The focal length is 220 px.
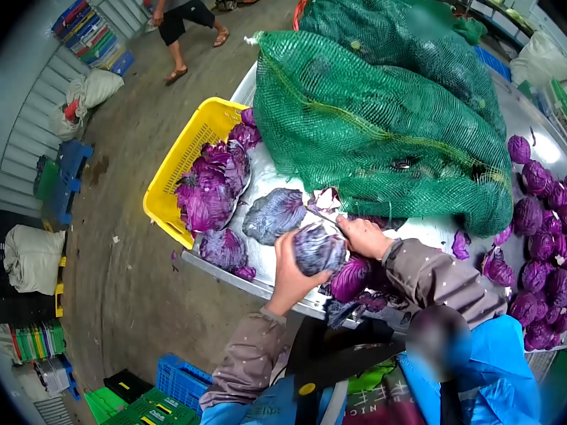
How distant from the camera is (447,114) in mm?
342

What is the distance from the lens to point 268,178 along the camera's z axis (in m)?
0.52

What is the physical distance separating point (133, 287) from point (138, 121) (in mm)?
1526

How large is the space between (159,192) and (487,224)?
45.97 inches

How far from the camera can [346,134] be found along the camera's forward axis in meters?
0.37

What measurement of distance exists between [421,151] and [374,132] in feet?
0.52

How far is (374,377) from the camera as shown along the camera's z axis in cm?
19.3

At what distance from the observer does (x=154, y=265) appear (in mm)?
1366

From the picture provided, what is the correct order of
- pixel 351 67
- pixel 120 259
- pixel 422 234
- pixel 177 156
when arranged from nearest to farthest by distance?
1. pixel 351 67
2. pixel 422 234
3. pixel 177 156
4. pixel 120 259

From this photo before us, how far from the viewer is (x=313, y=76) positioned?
0.929ft

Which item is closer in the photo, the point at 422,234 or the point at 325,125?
the point at 325,125

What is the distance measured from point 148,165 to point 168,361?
1547 mm

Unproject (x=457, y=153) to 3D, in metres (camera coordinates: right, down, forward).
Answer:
(0.390, -0.138, 0.360)

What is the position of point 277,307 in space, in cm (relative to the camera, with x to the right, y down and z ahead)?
(-1.0, 16.0, 34.3)

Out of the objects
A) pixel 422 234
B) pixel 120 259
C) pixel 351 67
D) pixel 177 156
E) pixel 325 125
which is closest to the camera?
pixel 351 67

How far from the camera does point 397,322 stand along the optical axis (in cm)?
41.5

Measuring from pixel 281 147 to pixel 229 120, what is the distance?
28.51 inches

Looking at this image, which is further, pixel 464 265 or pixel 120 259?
pixel 120 259

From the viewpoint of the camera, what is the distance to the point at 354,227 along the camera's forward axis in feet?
1.32

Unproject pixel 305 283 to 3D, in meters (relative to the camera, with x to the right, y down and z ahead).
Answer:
(0.037, 0.118, 0.350)

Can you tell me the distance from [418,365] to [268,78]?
1.566 ft

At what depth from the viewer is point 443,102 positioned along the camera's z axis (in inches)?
13.44
